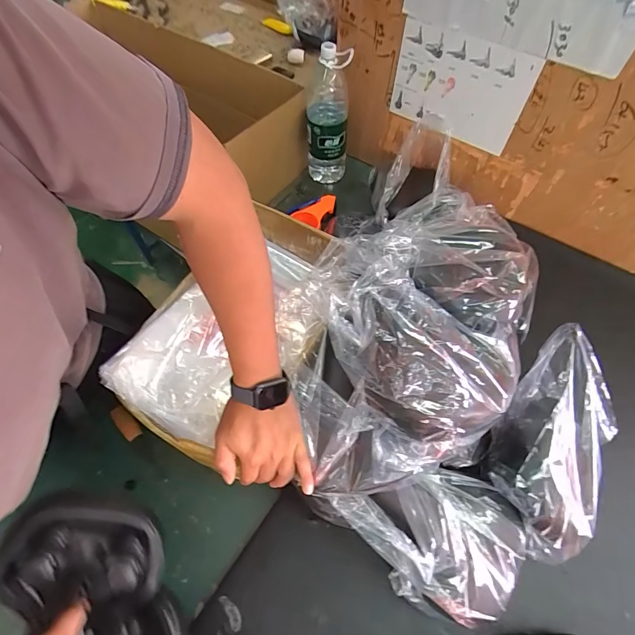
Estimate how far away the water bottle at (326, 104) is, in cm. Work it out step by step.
Opposite edges: (332, 42), (322, 183)
Physical span ≈ 34.4 cm
Span in pixels = sqrt((332 - 322)^2 + (183 - 42)^2) = 141 px
Focal length ≈ 390 px
Distance from the camera = focal length * physical span / span in pixels = 390 * 34.4 / 141 = 95.1 cm
